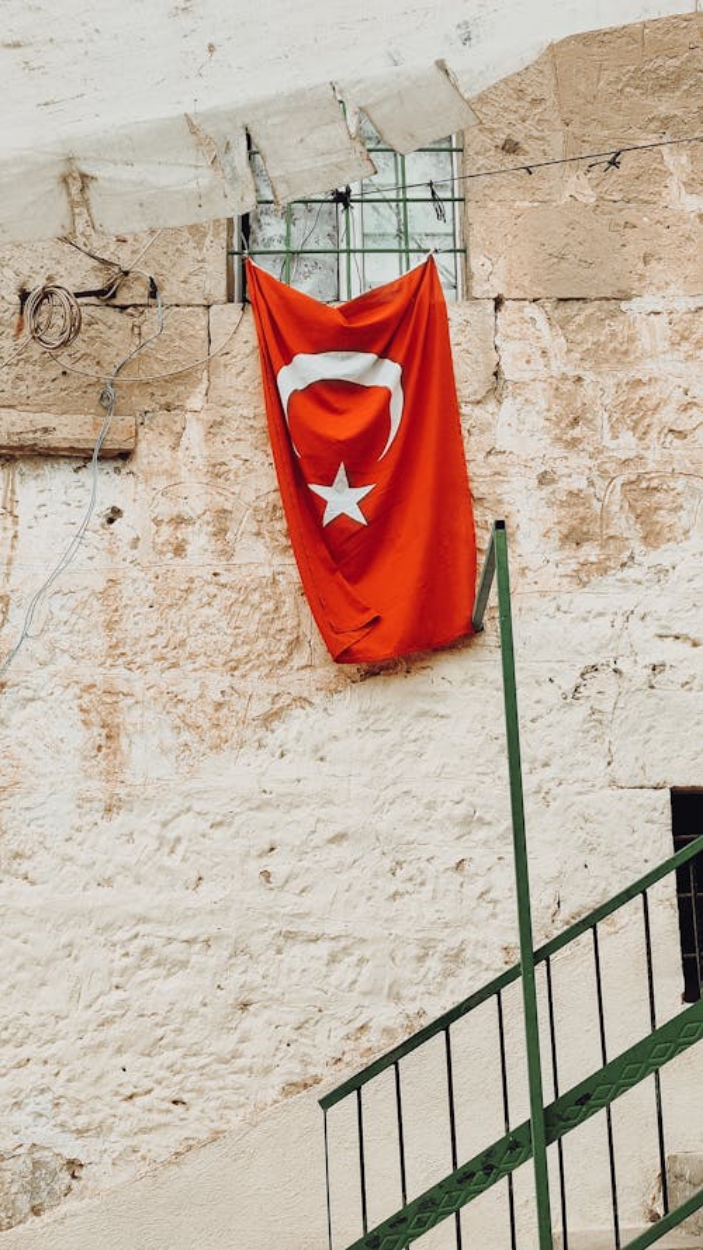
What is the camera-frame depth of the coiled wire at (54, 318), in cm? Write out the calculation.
Opposite edges: (51, 282), (51, 353)
Physical size across the line of sight ≈ 28.2 cm
Size in pixels = 353 - 282 = 71 px
Focal length ≈ 1400 px
Depth = focal length × physical size / size in pixels = 1400 × 28.2 / 71 = 556.1 cm
